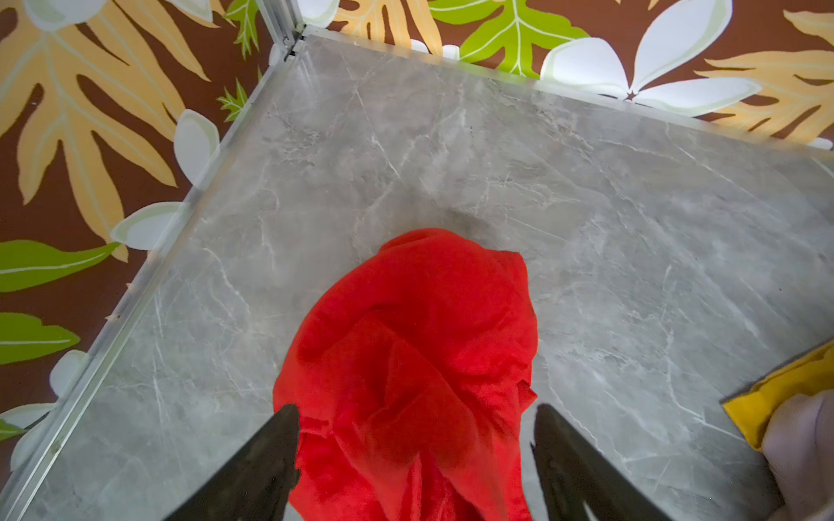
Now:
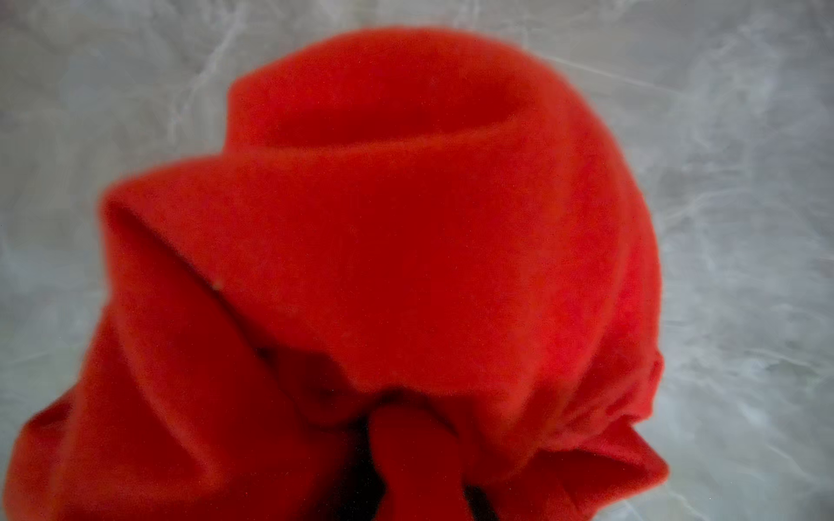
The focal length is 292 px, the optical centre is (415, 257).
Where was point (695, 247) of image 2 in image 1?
[574, 302]
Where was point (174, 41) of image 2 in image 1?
[361, 192]
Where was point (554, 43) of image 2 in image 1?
[518, 215]
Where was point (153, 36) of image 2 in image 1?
[353, 189]
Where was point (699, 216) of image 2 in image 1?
[576, 290]
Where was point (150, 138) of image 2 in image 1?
[345, 228]
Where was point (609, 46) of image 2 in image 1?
[540, 219]
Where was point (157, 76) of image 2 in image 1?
[352, 204]
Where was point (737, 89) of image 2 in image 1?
[590, 242]
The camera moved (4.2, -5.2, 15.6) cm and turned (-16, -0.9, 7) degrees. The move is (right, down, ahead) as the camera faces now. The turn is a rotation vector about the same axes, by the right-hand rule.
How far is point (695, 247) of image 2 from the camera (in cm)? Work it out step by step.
Match in image 1: (574, 302)
Lens distortion: small
Corrected for the turn = (574, 302) rotated by (16, 0.9, -7) degrees = (580, 200)
Shift in x = 580 − 695 = -115 px
Pixels from centre = 580 − 415 = 165 px
Depth = (focal length × move right − pixels from centre × move ahead) / shift = (292 × 4.2 − 165 × 15.6) / (-115) = (1226.4 − 2574) / (-115) = -1347.6 / (-115) = 11.7 cm
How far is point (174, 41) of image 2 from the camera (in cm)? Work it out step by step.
Match in image 1: (361, 192)
Lens distortion: small, but non-square pixels can throw off triangulation
Depth ≈ 13.2 cm
